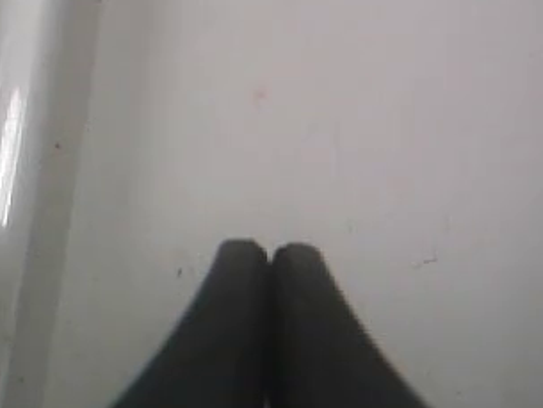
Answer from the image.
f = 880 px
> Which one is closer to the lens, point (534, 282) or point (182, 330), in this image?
point (182, 330)
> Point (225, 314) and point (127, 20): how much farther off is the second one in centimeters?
14.4 centimetres
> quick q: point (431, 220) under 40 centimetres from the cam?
yes
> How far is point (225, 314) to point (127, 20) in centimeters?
16.1 centimetres
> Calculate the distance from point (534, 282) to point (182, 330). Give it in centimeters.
16.7 centimetres
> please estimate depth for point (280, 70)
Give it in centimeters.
24.3 centimetres
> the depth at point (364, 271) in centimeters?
23.9 centimetres
